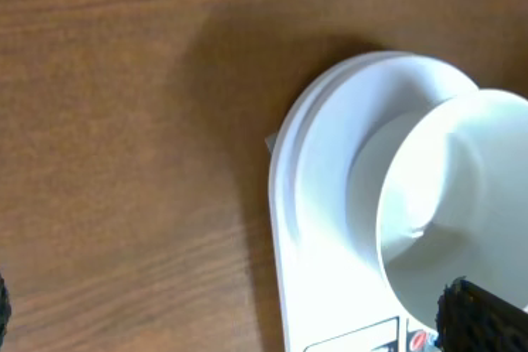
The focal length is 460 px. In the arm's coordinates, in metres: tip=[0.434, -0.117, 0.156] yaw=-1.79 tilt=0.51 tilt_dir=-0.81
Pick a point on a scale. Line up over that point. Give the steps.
Scale: pixel (361, 349)
Where the gripper would land: (140, 190)
Offset right in the image ≈ 0.132 m
Offset up in the image ≈ -0.102 m
Image right, in the arm's axes = (cos(yaw), sin(yaw)) = (cos(-1.79), sin(-1.79)) = (-0.217, -0.976)
Image up, in the arm's axes = (-sin(yaw), cos(yaw)) = (0.976, -0.217)
Move = offset right × image right + offset up × image up = 0.132 × (-0.217, -0.976) + (-0.102) × (0.976, -0.217) = (-0.128, -0.107) m
Goal = tip + move = (0.434, -0.117) + (-0.128, -0.107) = (0.306, -0.224) m
Distance to move = √((-0.128)² + (-0.107)²) = 0.167 m
Already lined up (within 0.02 m)? 0.167 ≥ 0.02, so no
